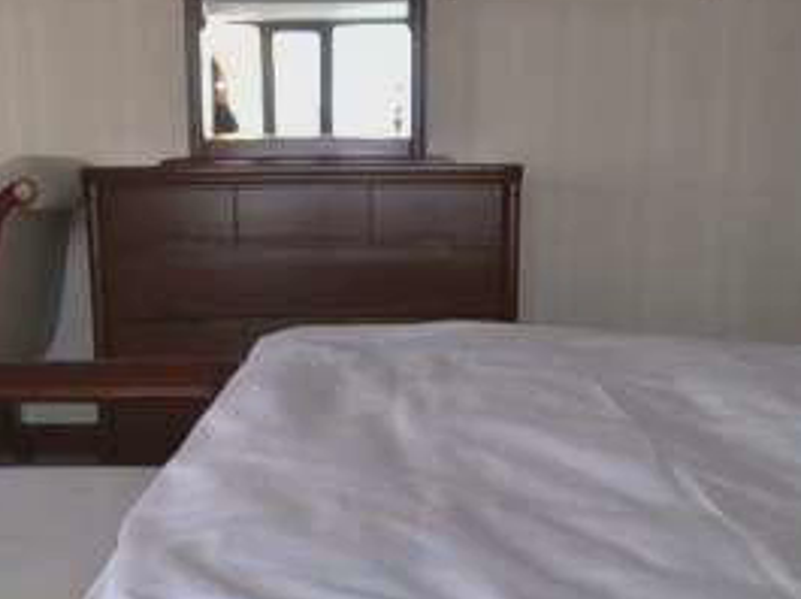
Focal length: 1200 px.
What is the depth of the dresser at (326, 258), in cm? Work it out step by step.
True size: about 113.3 cm
Endpoints: (92, 258), (515, 258)
Apparent size = 515 - 92 = 423 px
Distance from the camera = focal length * true size / apparent size = 1200 * 113.3 / 423 = 321.4 cm
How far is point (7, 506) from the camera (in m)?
1.507
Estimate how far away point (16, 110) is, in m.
3.539
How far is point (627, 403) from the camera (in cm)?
117.5
